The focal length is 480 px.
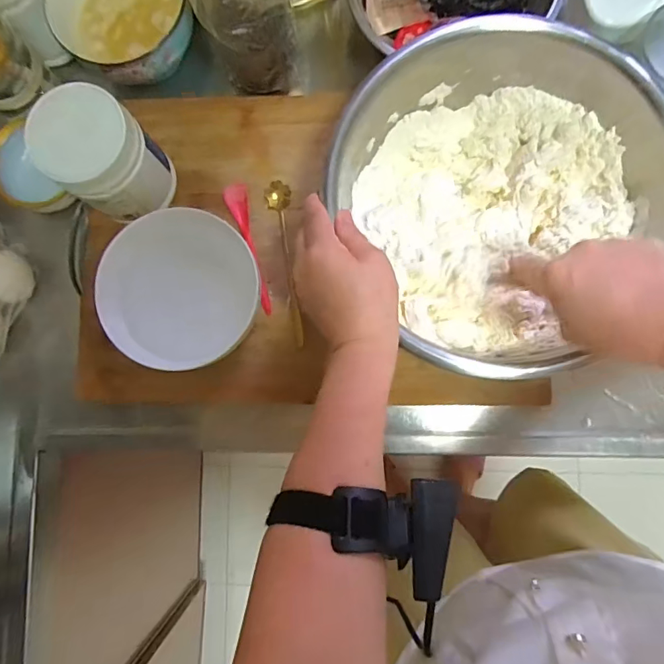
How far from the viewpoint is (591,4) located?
416 millimetres

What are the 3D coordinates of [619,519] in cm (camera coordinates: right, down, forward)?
(76.6, 50.0, 127.2)

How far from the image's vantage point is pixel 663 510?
1.22m

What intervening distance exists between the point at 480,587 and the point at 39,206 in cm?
55.1

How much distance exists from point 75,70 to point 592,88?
1.834ft

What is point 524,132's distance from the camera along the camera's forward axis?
456mm

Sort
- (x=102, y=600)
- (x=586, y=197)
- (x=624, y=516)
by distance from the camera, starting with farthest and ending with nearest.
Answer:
(x=624, y=516) → (x=102, y=600) → (x=586, y=197)

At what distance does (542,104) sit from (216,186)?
32.9 centimetres

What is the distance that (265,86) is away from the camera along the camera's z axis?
500 millimetres

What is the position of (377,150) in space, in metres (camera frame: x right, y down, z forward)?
(0.043, -0.174, 0.457)

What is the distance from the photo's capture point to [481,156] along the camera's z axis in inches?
18.68

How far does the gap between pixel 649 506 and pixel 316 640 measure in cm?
132.3

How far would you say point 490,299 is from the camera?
436mm

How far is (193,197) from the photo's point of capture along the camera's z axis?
50.7 centimetres

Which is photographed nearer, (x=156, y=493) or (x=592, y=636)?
(x=592, y=636)

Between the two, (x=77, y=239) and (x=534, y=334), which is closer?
(x=534, y=334)

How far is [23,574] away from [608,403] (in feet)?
2.05

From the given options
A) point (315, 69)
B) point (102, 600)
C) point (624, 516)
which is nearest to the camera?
point (315, 69)

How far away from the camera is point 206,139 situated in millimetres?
507

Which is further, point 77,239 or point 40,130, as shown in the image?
point 77,239

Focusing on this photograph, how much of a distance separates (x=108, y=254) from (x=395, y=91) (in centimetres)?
29.6

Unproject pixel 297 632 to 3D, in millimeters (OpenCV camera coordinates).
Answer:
(-18, 153, 243)

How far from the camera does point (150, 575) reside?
97.5 cm
